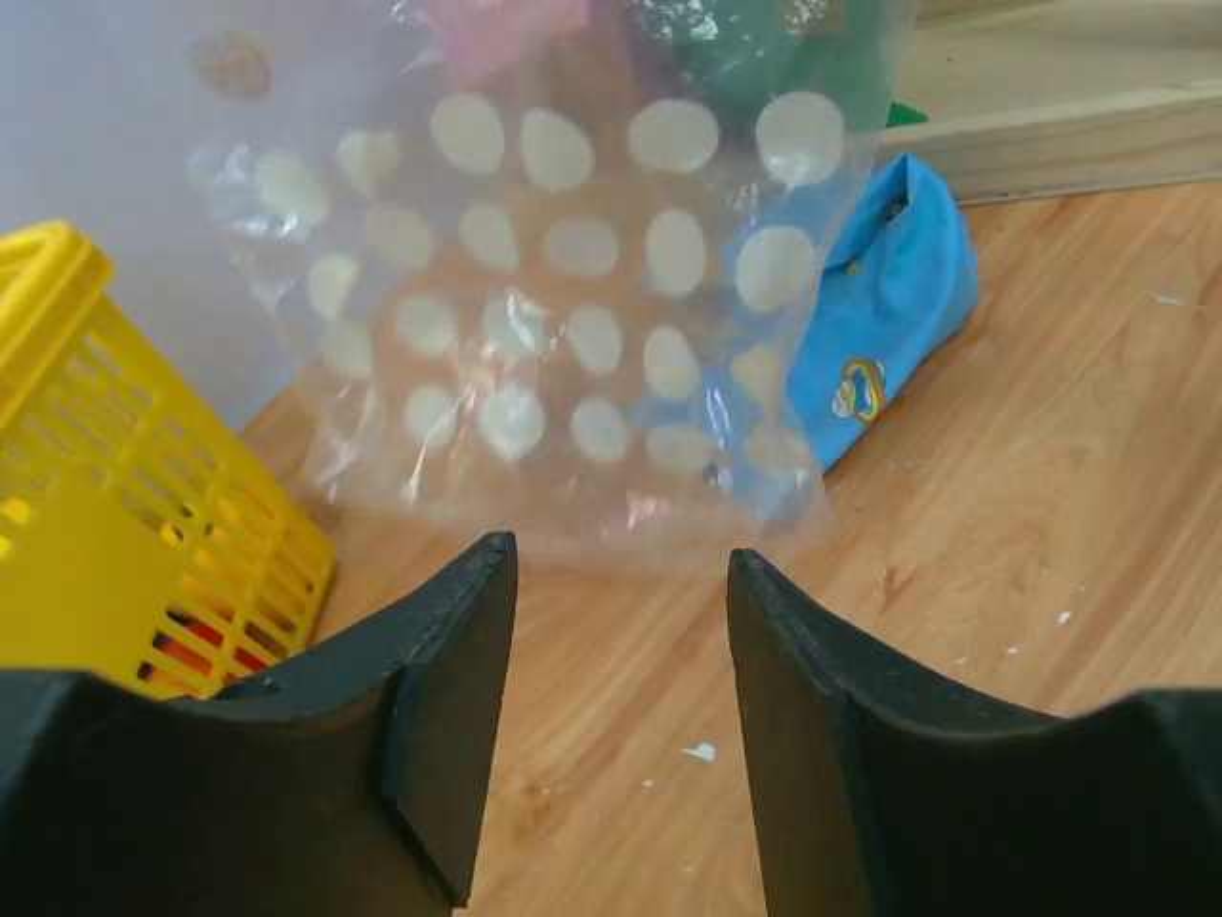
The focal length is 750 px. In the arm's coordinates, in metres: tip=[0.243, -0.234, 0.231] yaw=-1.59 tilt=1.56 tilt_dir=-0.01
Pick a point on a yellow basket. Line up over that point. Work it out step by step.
Yellow basket: at (163, 568)
Going straight down, the gripper lands at: (813, 823)
Gap right in the picture ≈ -0.267 m
Gap up in the picture ≈ 0.097 m
Picture right, in the arm's axes = (cos(yaw), sin(yaw)) = (cos(-1.59), sin(-1.59)) = (-0.019, -1.000)
Picture up, in the arm's axes = (-sin(yaw), cos(yaw)) = (1.000, -0.019)
Move = gap right × picture right + gap up × picture up = -0.267 × (-0.019, -1.000) + 0.097 × (1.000, -0.019) = (0.102, 0.265) m
Goal = tip + move = (0.243, -0.234) + (0.102, 0.265) = (0.345, 0.031) m
Length of the move = √(0.102² + 0.265²) = 0.284 m
Lined up before moving (within 0.02 m)? 0.284 ≥ 0.02, so no
